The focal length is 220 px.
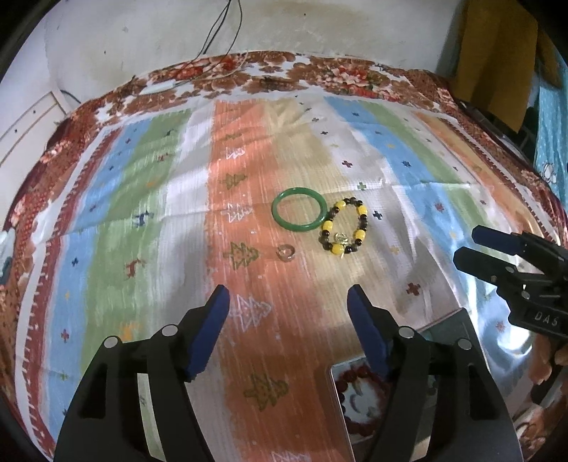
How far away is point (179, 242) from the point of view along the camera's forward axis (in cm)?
24.9

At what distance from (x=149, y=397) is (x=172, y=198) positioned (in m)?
0.27

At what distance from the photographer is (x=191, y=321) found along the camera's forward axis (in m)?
0.08

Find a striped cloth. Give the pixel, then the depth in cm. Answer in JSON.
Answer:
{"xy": [149, 185], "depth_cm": 30.8}

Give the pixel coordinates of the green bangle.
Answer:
(299, 207)

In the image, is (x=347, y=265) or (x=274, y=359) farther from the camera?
(x=347, y=265)

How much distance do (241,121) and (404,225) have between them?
39.0 cm

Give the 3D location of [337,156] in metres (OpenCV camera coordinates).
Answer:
(0.089, -0.141, 0.369)

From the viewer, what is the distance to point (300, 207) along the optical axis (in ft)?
0.97

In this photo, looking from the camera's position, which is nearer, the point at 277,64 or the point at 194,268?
the point at 194,268

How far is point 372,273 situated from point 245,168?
0.819 ft

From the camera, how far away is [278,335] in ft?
0.64

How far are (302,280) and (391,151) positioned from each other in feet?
1.13

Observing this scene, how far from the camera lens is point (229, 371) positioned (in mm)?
168

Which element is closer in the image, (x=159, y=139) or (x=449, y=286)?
(x=449, y=286)

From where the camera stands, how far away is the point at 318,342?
0.636 feet

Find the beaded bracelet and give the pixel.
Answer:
(343, 227)

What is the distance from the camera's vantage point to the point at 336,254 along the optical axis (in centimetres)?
25.8

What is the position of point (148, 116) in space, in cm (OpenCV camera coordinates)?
(-41.0, -34.6, 47.4)

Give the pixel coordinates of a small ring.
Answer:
[285,251]

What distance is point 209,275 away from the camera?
0.742 ft
